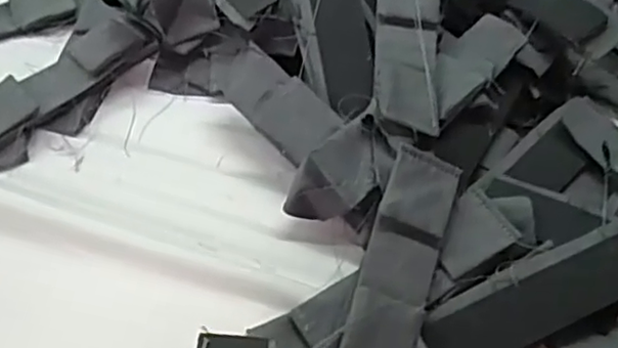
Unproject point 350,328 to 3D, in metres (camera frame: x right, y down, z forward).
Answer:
(0.024, 0.090, 0.387)

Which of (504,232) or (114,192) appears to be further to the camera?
(114,192)

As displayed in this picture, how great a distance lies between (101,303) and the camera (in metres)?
0.431

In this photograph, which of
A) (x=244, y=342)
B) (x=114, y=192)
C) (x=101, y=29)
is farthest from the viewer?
(x=101, y=29)

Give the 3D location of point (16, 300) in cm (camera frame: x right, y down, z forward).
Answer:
(-18.3, 7.9, 43.0)

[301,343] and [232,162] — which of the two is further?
[232,162]

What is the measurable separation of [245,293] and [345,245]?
0.246 ft

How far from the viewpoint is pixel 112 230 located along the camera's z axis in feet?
1.516

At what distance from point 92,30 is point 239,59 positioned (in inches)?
5.38

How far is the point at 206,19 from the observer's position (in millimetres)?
543

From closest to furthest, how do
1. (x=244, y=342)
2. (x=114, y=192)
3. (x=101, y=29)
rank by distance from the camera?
(x=244, y=342) < (x=114, y=192) < (x=101, y=29)

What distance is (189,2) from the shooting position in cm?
54.2

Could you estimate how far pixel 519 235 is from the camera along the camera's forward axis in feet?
1.378

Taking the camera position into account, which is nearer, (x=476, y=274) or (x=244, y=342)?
(x=244, y=342)

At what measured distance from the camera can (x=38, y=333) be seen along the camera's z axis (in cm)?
41.9

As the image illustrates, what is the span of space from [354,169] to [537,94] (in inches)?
6.66

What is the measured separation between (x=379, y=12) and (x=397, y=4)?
0.049 ft

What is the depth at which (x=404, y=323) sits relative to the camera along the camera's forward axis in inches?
15.44

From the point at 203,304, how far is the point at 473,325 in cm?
17.1

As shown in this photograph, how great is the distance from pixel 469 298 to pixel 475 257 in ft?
0.086

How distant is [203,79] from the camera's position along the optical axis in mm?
547

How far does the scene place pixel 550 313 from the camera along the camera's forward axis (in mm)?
396

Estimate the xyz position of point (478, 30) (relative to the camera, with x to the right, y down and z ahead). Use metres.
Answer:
(0.131, -0.111, 0.508)
